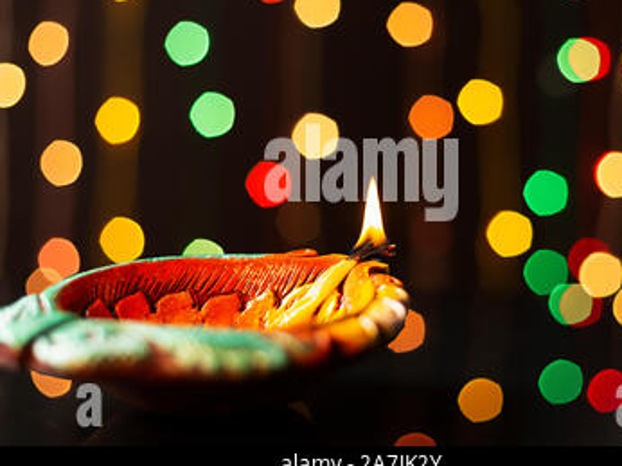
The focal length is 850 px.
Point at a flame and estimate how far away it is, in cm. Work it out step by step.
Location: (373, 218)
Opposite edges: (373, 179), (373, 243)
Size in pixels = 243 - 179 = 64 px
Real size ≈ 1.6 cm
Depth = focal length * real size / size in pixels = 850 * 1.6 / 64 = 21.2 cm
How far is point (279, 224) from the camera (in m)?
0.30
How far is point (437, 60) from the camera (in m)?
0.29
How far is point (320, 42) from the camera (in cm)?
29.7
